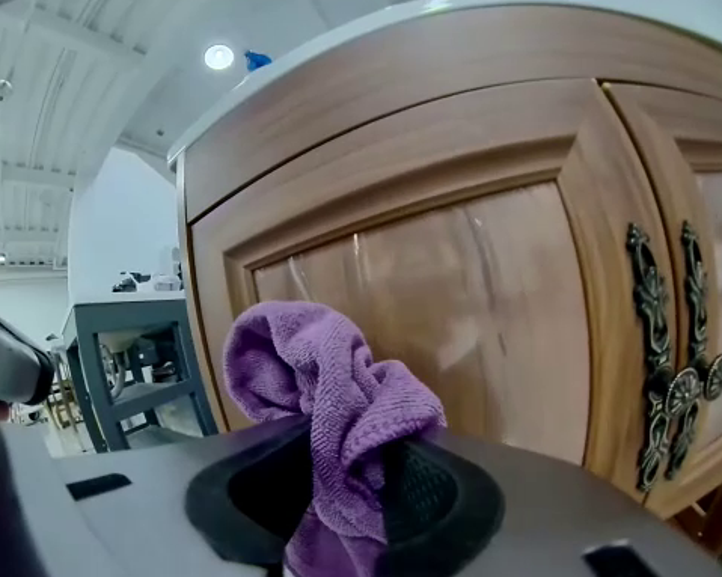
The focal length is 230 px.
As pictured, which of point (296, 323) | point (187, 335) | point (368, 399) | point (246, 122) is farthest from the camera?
point (187, 335)

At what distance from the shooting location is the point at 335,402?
0.244 feet

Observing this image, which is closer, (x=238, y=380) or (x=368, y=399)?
(x=368, y=399)

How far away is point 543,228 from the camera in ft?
0.277

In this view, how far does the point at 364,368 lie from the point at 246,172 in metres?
0.133

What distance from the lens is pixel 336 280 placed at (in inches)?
4.56

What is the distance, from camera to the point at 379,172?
10.2 cm

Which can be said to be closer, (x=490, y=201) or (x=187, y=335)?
(x=490, y=201)

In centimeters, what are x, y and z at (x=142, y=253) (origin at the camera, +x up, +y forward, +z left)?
(58.2, 254.6, 319.6)

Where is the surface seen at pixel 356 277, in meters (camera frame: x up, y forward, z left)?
(0.005, 0.112, 0.002)

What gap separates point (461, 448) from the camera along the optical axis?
2.28 inches

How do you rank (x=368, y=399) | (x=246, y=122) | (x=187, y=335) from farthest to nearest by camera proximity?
(x=187, y=335)
(x=246, y=122)
(x=368, y=399)

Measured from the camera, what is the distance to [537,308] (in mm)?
86

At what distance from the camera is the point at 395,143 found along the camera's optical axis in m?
0.099

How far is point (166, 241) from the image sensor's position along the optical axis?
301.3 centimetres

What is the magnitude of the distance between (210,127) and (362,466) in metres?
0.240

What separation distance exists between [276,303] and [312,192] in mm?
60

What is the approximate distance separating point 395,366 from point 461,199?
7.9 cm

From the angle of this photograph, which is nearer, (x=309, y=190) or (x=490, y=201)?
(x=490, y=201)

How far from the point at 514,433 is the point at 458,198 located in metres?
0.114

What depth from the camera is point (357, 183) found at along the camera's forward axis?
0.345 feet

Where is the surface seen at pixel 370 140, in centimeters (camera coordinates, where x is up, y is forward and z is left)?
(7.2, 10.2, -0.5)

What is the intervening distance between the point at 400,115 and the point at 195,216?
150mm
